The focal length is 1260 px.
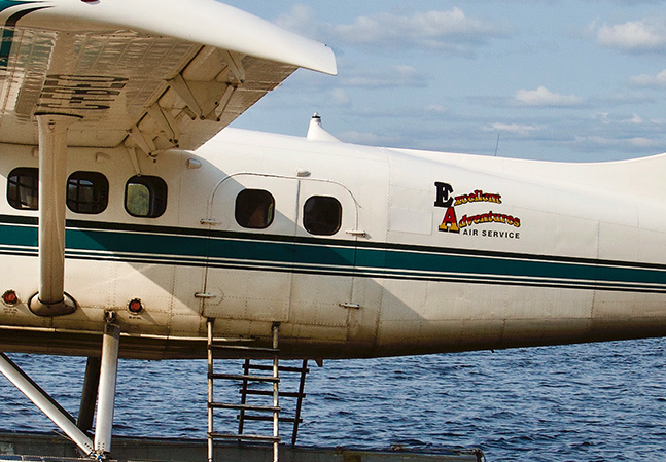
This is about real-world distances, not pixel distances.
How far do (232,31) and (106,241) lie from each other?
13.9 feet

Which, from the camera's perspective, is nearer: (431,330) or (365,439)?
(431,330)

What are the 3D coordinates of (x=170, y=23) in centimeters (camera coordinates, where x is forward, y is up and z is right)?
(717, 118, -92)

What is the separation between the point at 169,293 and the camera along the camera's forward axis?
11063 millimetres

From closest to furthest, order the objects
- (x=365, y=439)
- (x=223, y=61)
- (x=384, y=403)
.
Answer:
(x=223, y=61)
(x=365, y=439)
(x=384, y=403)

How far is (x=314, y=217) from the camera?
37.0 feet

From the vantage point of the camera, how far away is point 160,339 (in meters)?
11.3

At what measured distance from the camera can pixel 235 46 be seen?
278 inches

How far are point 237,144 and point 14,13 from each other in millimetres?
4232

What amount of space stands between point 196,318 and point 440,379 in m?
22.6

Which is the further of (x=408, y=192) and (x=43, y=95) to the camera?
(x=408, y=192)

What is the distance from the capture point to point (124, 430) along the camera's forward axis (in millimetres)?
20161

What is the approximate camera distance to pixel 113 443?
12.0m

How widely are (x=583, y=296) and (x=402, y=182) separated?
1.96 meters

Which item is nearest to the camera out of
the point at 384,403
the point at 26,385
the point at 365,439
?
the point at 26,385

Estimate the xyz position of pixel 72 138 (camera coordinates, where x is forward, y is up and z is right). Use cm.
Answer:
(1062, 78, -220)

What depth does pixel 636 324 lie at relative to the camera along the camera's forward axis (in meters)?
11.9

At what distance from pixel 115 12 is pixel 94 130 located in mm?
3302

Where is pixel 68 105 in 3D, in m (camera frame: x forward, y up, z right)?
(9.57, 0.96, -2.02)

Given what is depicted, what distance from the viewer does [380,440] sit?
801 inches

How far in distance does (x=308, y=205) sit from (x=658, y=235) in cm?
324

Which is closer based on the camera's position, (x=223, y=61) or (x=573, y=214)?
(x=223, y=61)

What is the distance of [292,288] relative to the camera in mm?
11289
